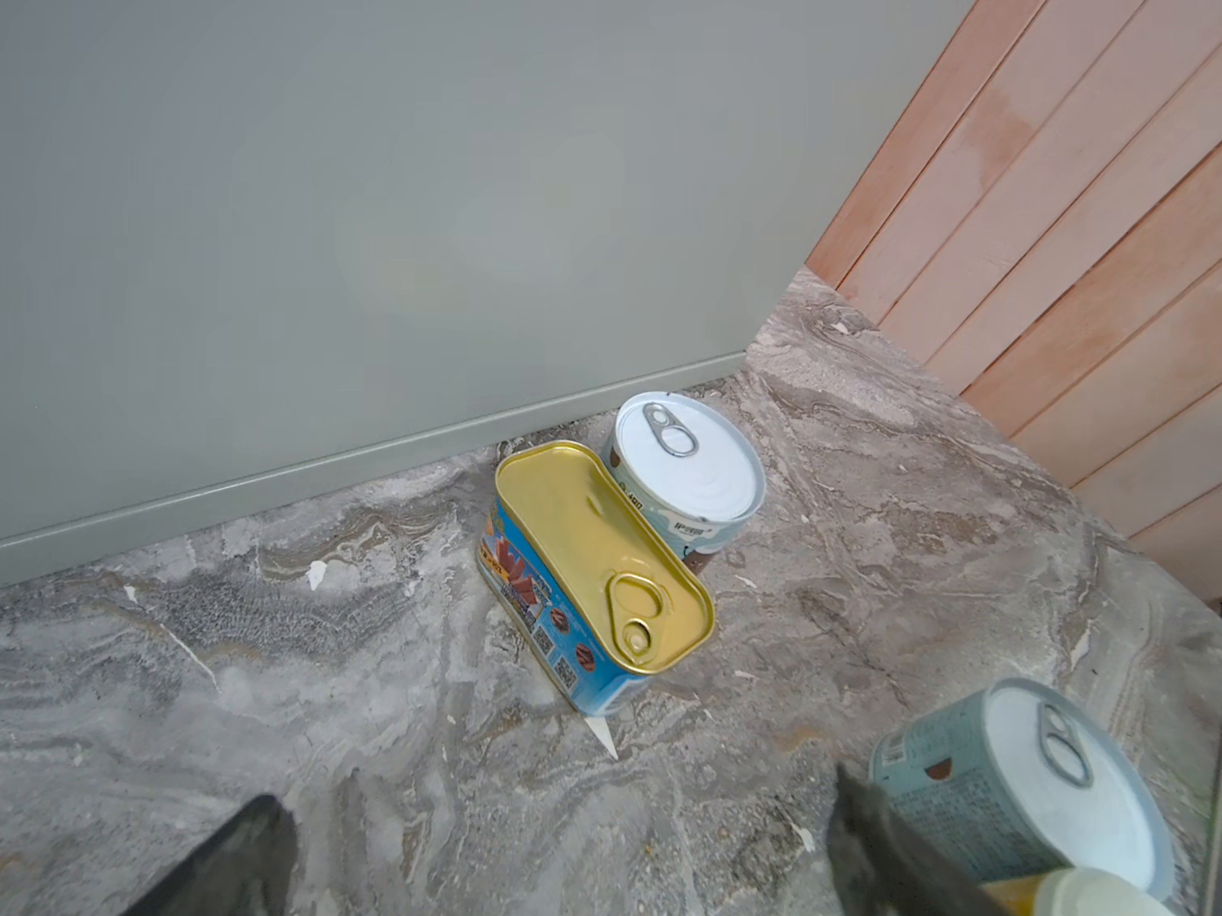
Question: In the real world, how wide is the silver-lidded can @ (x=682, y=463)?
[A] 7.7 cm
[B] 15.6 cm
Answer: [A] 7.7 cm

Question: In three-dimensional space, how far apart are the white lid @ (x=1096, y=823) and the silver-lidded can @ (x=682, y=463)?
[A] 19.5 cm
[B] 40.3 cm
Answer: [A] 19.5 cm

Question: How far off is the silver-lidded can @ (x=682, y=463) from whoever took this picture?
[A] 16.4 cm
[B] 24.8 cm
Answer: [B] 24.8 cm

